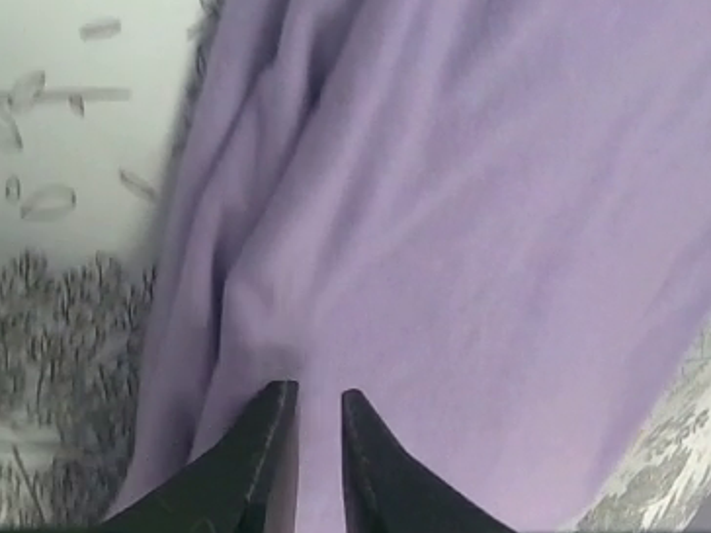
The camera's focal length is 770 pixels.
Please identify which of point (606, 239) and point (391, 393) is nearest the camera.
Answer: point (391, 393)
Guess how far point (141, 67) is from the lens. Answer in centimeters.
Answer: 11.9 cm
how far away is point (368, 348) from point (356, 358)
Answer in centimeters.
Answer: 0.3 cm
